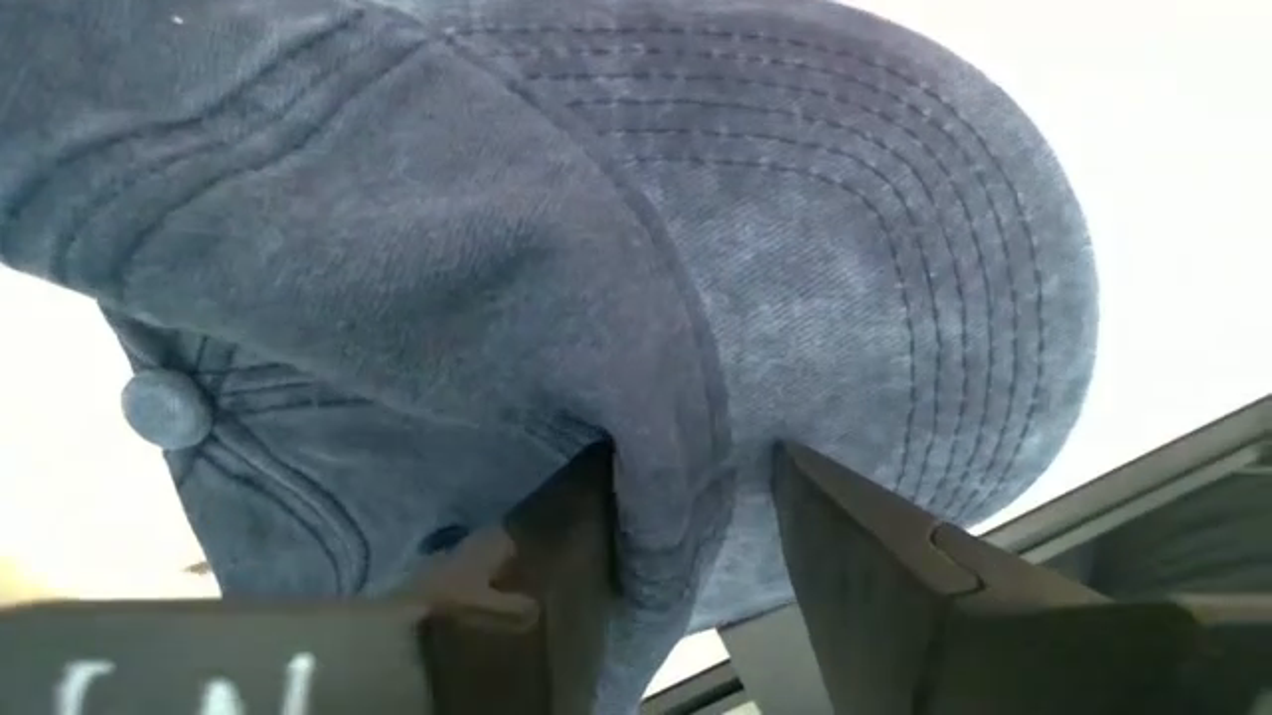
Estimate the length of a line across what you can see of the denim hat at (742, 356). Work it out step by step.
Real span ≈ 19.3 cm
Edge pixels: (130, 356), (1092, 356)
Apparent span = 1092 - 130 = 962 px
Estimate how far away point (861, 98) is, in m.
0.112
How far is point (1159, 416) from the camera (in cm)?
19.4
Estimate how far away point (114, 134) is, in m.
0.095
